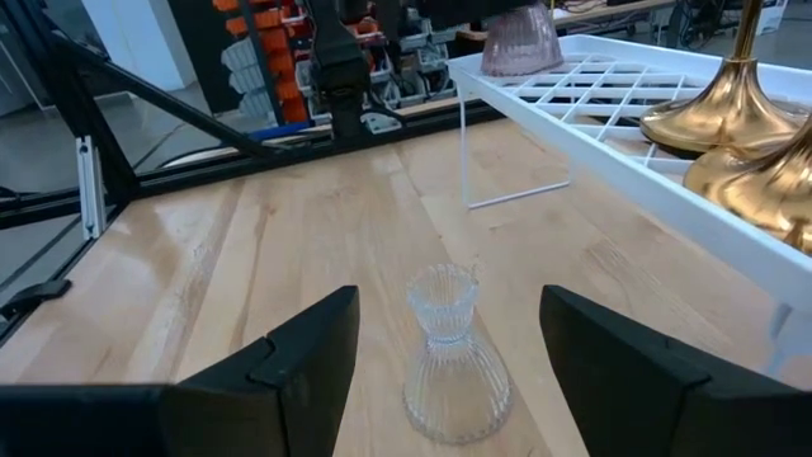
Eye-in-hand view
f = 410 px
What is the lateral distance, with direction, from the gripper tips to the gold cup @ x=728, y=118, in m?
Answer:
right by 0.127m
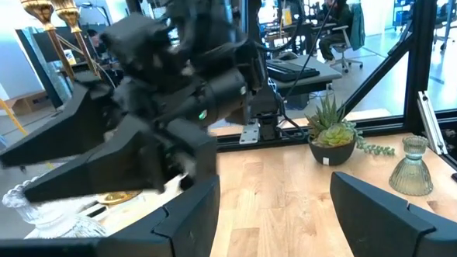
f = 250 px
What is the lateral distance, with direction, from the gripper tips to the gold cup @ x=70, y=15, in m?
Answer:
left by 0.228m
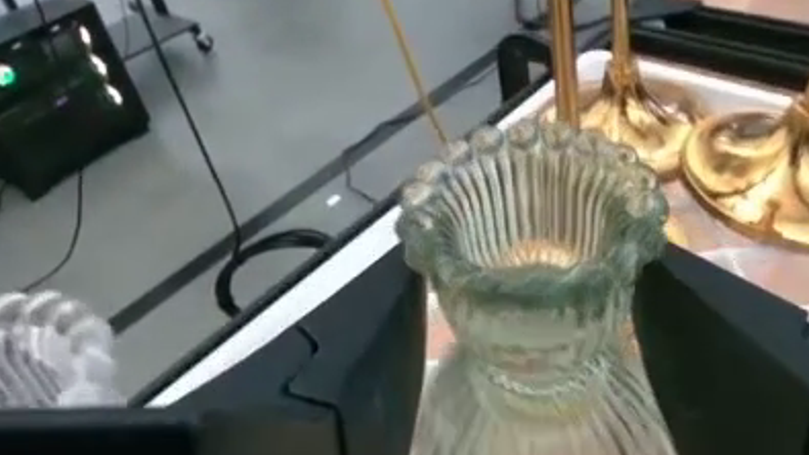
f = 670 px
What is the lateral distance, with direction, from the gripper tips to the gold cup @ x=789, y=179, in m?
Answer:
right by 0.089m
